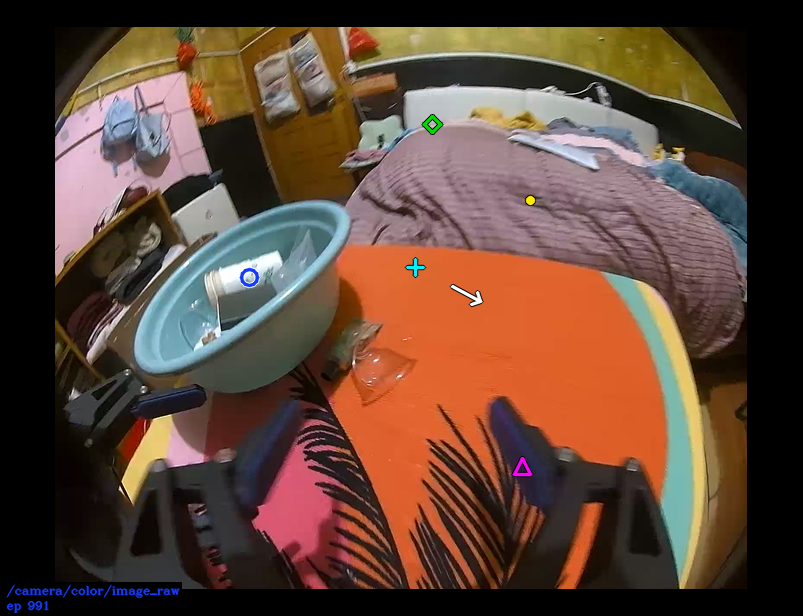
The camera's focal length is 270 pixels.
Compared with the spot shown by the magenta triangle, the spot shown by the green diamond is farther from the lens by 59 centimetres.
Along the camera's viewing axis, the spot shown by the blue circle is 28 centimetres out.
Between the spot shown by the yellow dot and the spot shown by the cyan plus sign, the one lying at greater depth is the spot shown by the yellow dot.
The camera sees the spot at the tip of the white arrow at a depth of 26 centimetres.
